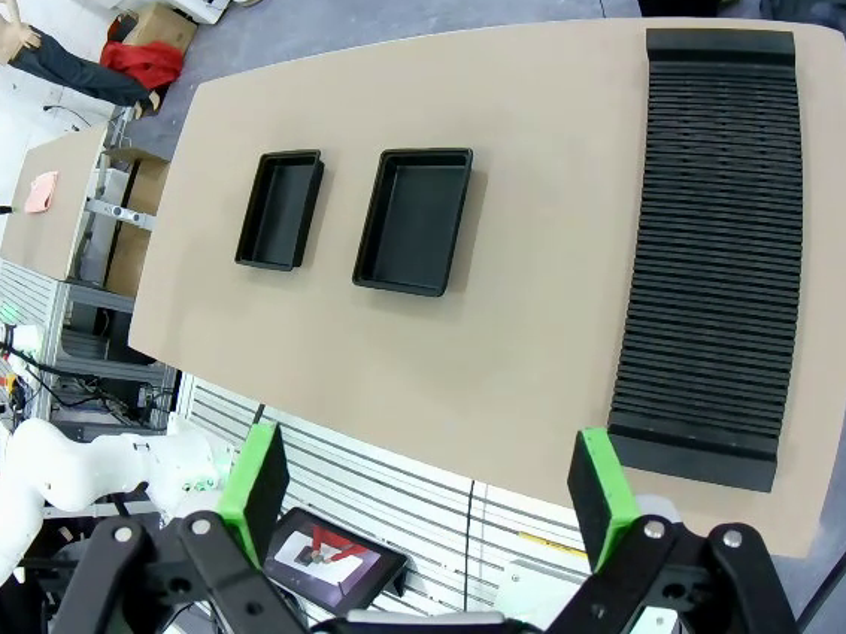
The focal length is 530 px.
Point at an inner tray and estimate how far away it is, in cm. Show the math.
Location: (282, 200)
Edges: (267, 267), (294, 150)
Size in pixels = sqrt((294 - 267)**2 + (267 - 150)**2) = 120 px
Physical size ~ 18.9 cm
Distance = focal length * physical size / size in pixels = 530 * 18.9 / 120 = 83.5 cm
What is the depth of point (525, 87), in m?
0.653
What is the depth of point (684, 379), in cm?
47.5
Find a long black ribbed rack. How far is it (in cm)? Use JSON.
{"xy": [705, 369], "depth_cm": 46.6}
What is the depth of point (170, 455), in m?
0.935
